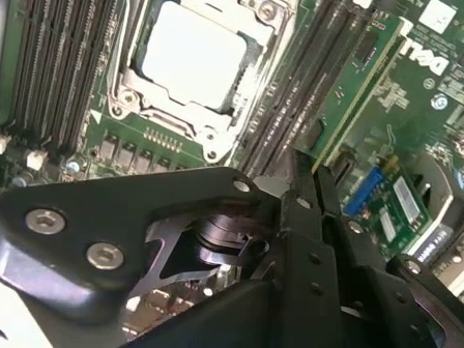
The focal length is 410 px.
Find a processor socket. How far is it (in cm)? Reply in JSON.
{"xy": [204, 38], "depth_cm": 19.3}
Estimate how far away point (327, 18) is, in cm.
19.1
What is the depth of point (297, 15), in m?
0.192
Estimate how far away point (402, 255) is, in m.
0.126
